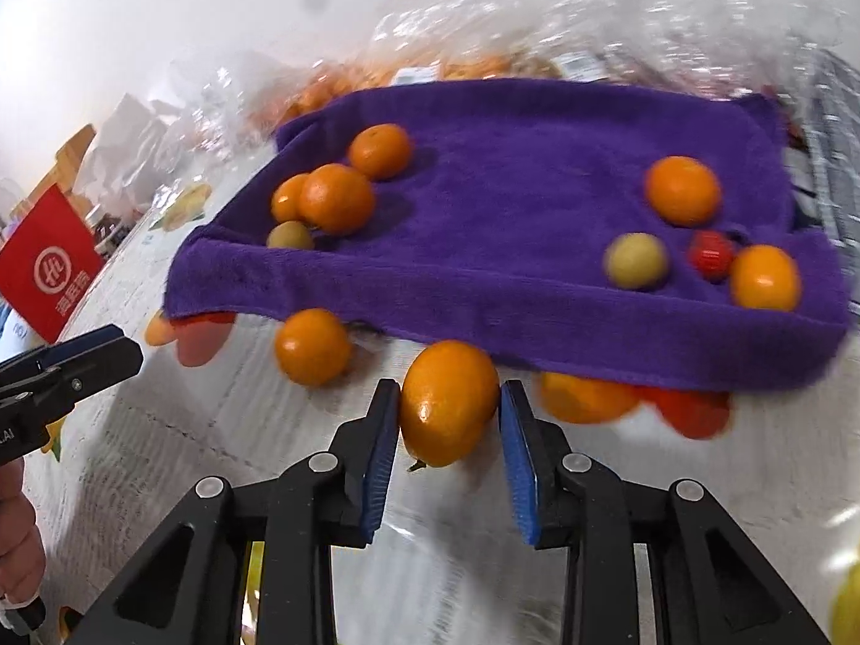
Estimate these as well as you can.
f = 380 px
Q: Estimate depth: the purple towel.
A: 22.2cm
Q: Depth to the yellow-green fruit, please.
A: 18.8cm
Q: How wide do my fingers need to spread to hold the oval orange located at (448, 404)?
A: 2.9cm
Q: Which is nearest the camera out of the round orange located at (313, 346) and the oval orange located at (448, 404)?
A: the oval orange
